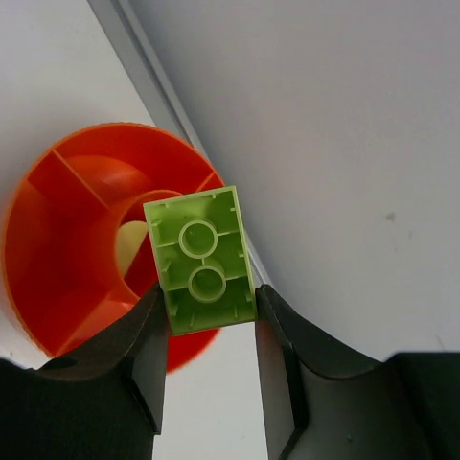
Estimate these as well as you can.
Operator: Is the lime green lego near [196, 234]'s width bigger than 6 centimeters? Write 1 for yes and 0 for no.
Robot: 0
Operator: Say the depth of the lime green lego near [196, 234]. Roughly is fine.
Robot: Roughly 13 centimeters from the viewpoint.
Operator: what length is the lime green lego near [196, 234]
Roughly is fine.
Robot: 5 centimeters end to end.
